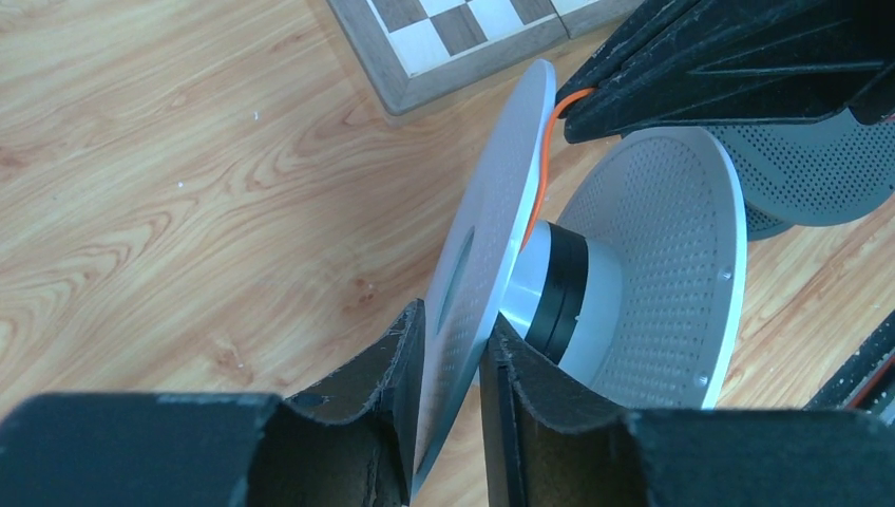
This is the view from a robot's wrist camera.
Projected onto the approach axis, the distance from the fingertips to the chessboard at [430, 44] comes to twenty-two centimetres.
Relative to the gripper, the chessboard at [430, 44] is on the left.
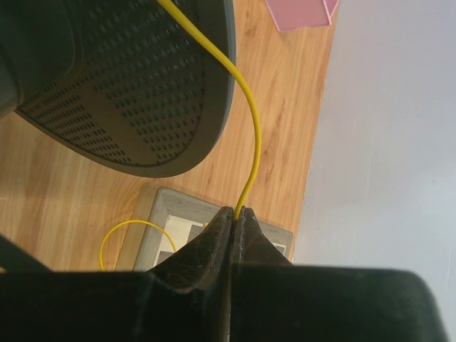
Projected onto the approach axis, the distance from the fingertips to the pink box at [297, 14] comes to thirty-three centimetres.
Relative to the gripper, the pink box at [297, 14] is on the right.
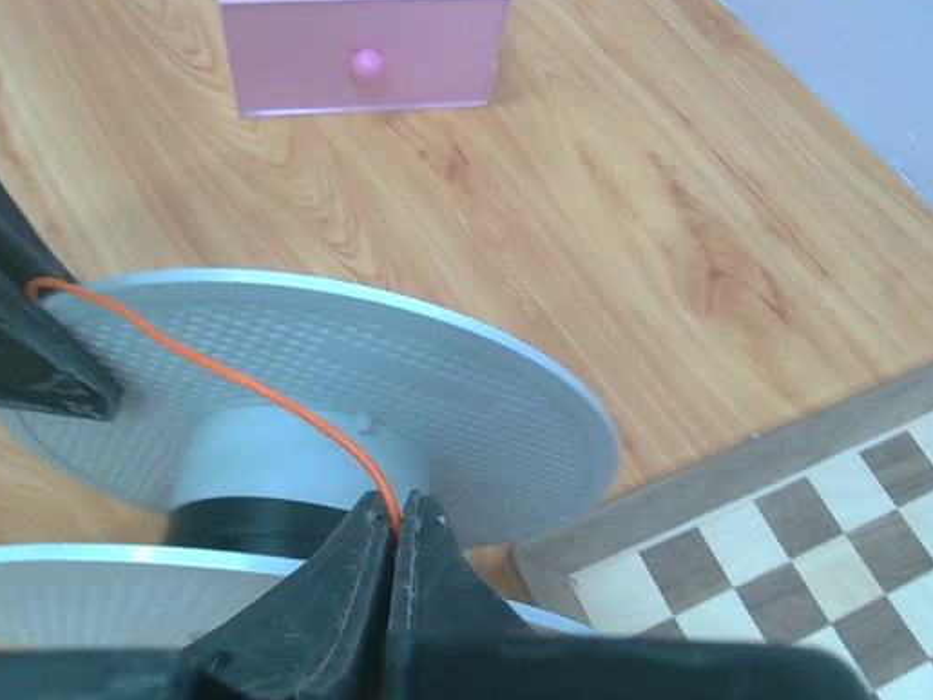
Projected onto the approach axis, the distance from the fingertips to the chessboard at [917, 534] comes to ten centimetres.
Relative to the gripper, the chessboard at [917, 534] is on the right.
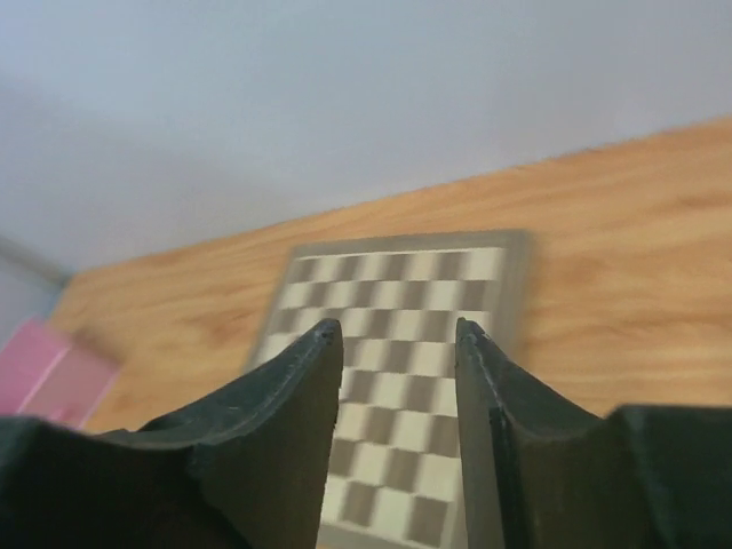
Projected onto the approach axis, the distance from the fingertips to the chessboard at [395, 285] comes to twenty-two centimetres.
